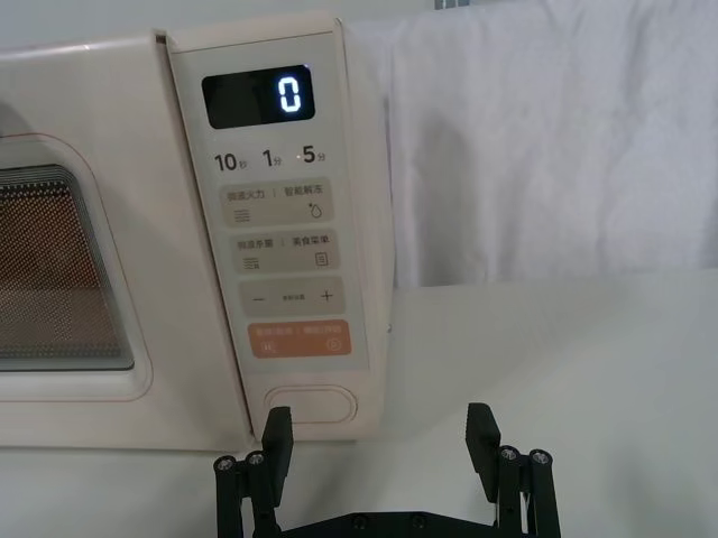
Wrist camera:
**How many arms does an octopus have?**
An octopus has eight arms.

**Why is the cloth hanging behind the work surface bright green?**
The hanging cloth is not green; it is white.

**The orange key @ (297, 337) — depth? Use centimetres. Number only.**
25

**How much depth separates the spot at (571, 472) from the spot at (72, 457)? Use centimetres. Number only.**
5

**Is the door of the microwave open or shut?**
The microwave door is shut.

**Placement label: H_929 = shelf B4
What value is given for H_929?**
Shelf B4

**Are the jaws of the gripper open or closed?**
The gripper is open, with its two jaws apart.

